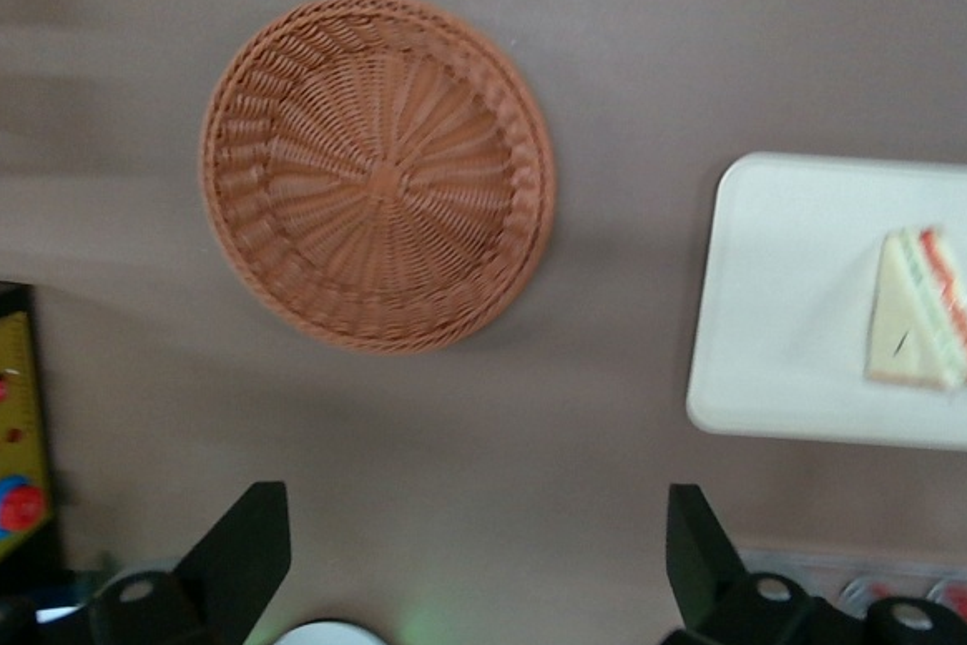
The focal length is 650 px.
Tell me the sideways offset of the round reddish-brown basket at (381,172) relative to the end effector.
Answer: left: 116 millimetres
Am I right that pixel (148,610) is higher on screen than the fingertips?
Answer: no
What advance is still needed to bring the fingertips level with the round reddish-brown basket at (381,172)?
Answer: roughly 418 millimetres
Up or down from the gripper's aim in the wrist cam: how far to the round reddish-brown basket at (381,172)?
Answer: up: 84 millimetres
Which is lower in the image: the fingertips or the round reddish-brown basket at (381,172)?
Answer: the fingertips
